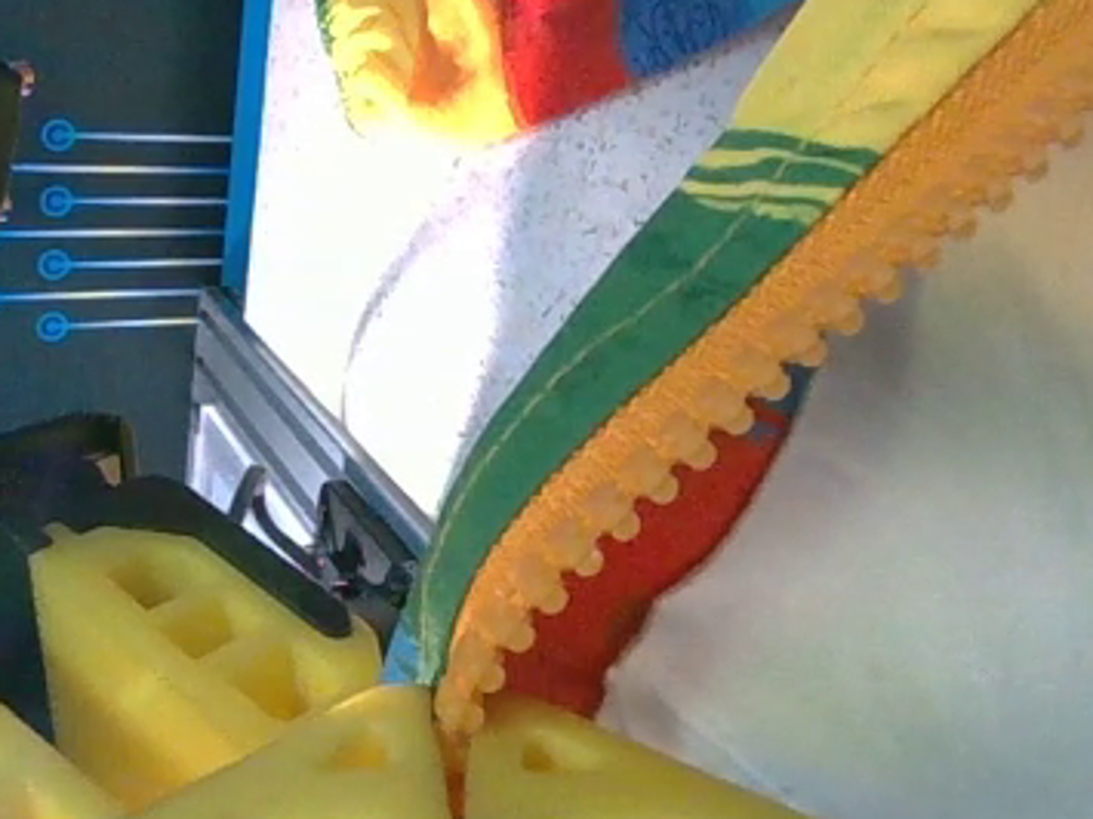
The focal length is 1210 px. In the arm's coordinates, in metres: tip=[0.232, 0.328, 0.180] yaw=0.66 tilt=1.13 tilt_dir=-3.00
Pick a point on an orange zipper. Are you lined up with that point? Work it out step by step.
Orange zipper: pixel (996, 115)
Spot straight below the gripper: right of the image
Offset right in the image ≈ 0.022 m (as if seen from straight overhead; perspective puts the point's pixel left of the landing spot)
Offset up in the image ≈ 0.048 m
Image right, in the arm's axes = (cos(yaw), sin(yaw)) = (cos(0.66), sin(0.66)) = (0.790, 0.613)
Image up, in the arm's axes = (-sin(yaw), cos(yaw)) = (-0.613, 0.790)
Move = offset right × image right + offset up × image up = 0.022 × (0.790, 0.613) + 0.048 × (-0.613, 0.790) = (-0.012, 0.051) m
Target = tip + move = (0.232, 0.328) + (-0.012, 0.051) = (0.220, 0.379) m
Distance to move = √((-0.012)² + 0.051²) = 0.052 m
Lined up (within 0.02 m)? 0.052 ≥ 0.02, so no
